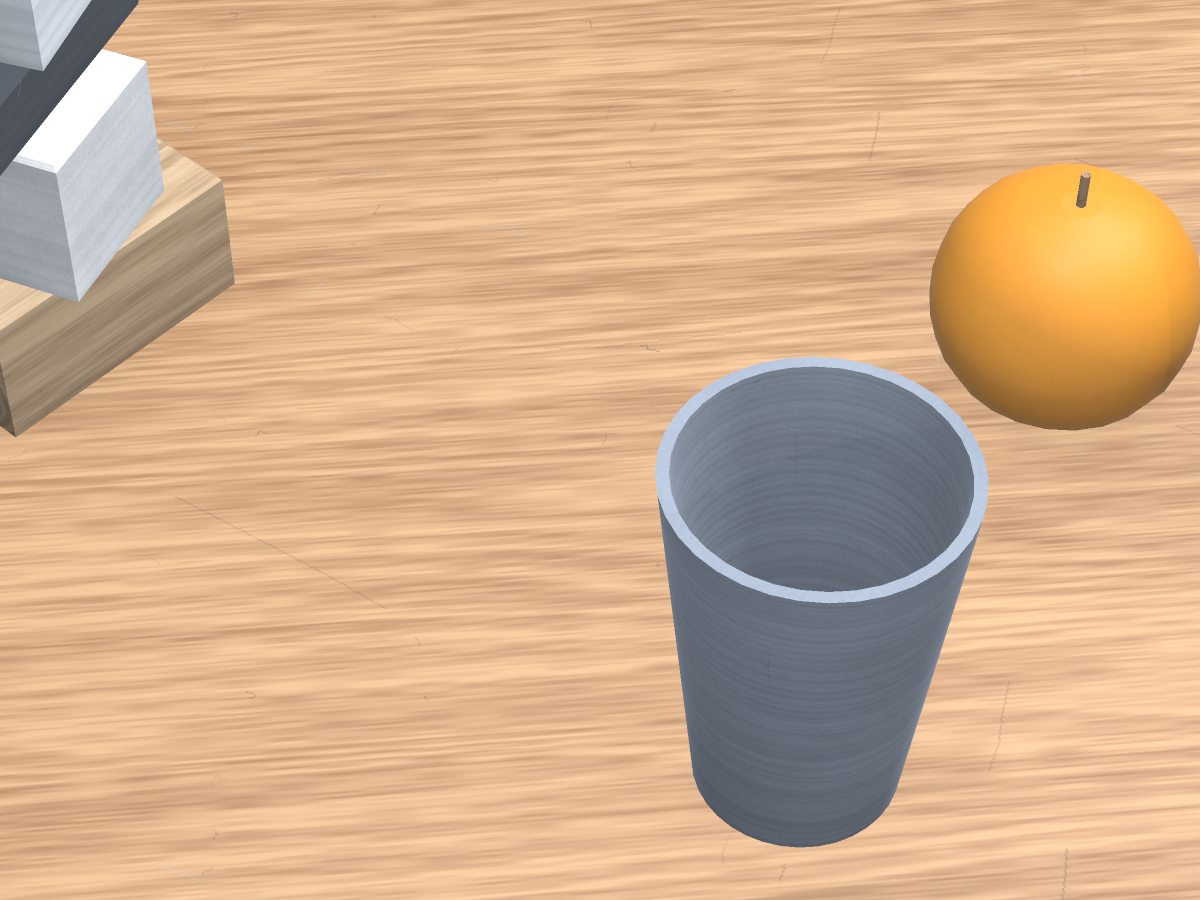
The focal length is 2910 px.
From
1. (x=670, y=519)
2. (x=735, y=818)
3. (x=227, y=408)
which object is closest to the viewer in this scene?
(x=670, y=519)

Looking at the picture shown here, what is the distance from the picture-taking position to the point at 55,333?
75.2cm

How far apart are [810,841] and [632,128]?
0.844 feet

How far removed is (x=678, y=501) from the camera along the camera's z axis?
2.081ft

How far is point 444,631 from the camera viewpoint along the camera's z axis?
2.358ft

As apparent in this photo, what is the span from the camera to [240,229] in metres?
0.818

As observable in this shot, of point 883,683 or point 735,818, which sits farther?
point 735,818

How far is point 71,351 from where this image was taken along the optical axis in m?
0.760

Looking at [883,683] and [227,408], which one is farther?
[227,408]

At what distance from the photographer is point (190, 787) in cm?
68.6

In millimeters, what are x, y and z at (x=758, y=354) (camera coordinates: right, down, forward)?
(43, -26, 785)

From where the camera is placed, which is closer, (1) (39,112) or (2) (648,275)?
(1) (39,112)

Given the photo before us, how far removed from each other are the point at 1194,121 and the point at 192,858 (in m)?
0.375

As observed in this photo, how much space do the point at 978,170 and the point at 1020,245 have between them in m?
0.114

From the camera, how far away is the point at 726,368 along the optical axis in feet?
2.564

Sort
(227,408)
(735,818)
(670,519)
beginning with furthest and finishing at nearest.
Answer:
1. (227,408)
2. (735,818)
3. (670,519)

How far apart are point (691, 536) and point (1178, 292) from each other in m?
0.186

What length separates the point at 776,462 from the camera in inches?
25.88

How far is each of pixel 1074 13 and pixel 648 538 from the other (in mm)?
251

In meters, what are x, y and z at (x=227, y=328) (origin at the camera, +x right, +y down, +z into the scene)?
(-0.101, -0.033, 0.791)

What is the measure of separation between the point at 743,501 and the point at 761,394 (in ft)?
0.100

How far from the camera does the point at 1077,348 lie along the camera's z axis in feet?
2.371

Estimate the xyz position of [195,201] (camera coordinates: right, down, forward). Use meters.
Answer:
(-0.107, -0.066, 0.769)
